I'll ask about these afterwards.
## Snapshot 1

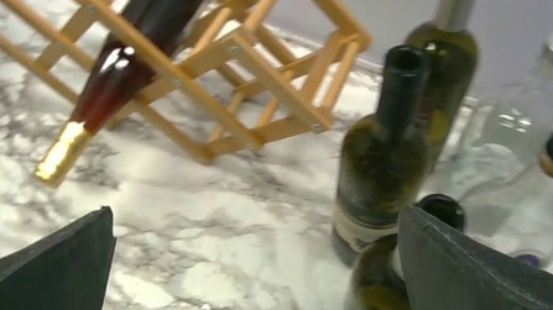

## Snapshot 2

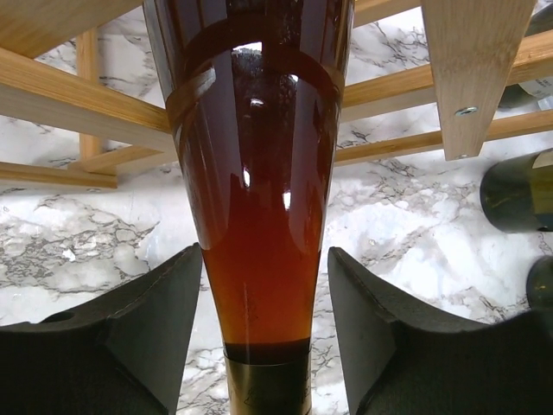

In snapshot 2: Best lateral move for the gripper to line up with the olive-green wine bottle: right.
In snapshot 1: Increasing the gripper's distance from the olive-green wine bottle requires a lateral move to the left.
